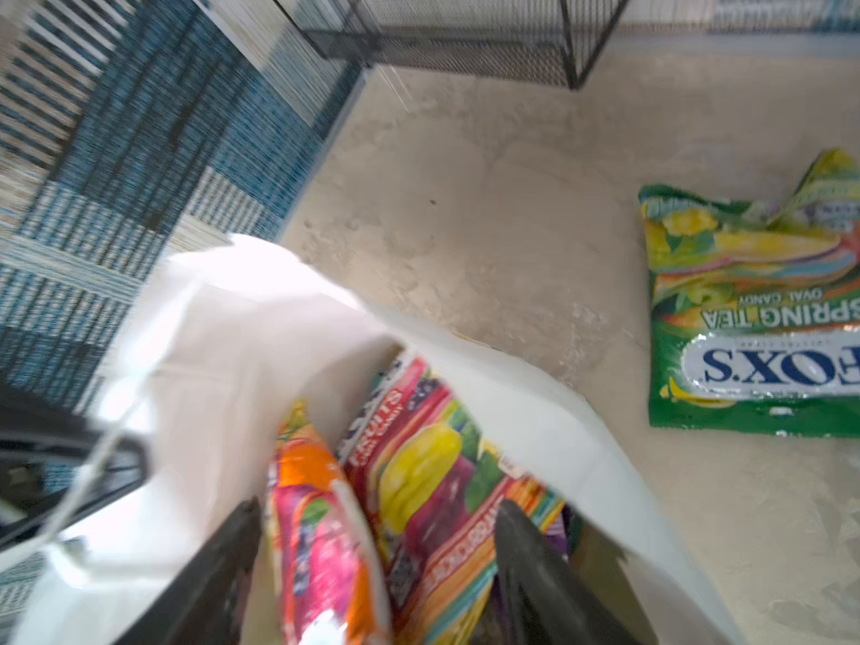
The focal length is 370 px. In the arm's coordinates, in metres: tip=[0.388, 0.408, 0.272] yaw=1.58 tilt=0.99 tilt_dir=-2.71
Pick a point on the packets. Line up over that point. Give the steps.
Packets: pixel (425, 481)
Spot straight below the gripper: (461, 511)
Gap right in the picture ~ -0.017 m
Gap up in the picture ~ 0.011 m
Picture right, in the arm's axes = (cos(yaw), sin(yaw)) = (cos(1.58), sin(1.58)) = (-0.009, 1.000)
Picture up, in the arm's axes = (-sin(yaw), cos(yaw)) = (-1.000, -0.009)
Move = gap right * picture right + gap up * picture up = -0.017 * (-0.009, 1.000) + 0.011 * (-1.000, -0.009) = (-0.011, -0.017) m
Goal = tip + move = (0.388, 0.408) + (-0.011, -0.017) = (0.377, 0.391) m
Distance to move = sqrt((-0.011)**2 + (-0.017)**2) = 0.02025 m
Lined up before moving (within 0.02 m)? 0.02025 >= 0.02, so no
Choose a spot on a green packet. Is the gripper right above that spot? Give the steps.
Green packet: pixel (769, 314)
Spot straight below the gripper: (461, 511)
Gap right in the picture ~ 0.152 m
Gap up in the picture ~ 0.097 m
Picture right, in the arm's axes = (cos(yaw), sin(yaw)) = (cos(1.58), sin(1.58)) = (-0.009, 1.000)
Picture up, in the arm's axes = (-sin(yaw), cos(yaw)) = (-1.000, -0.009)
Move = gap right * picture right + gap up * picture up = 0.152 * (-0.009, 1.000) + 0.097 * (-1.000, -0.009) = (-0.098, 0.151) m
Goal = tip + move = (0.388, 0.408) + (-0.098, 0.151) = (0.290, 0.559) m
Distance to move = sqrt((-0.098)**2 + 0.151**2) = 0.180 m
Lined up (within 0.02 m)? 0.180 >= 0.02, so no
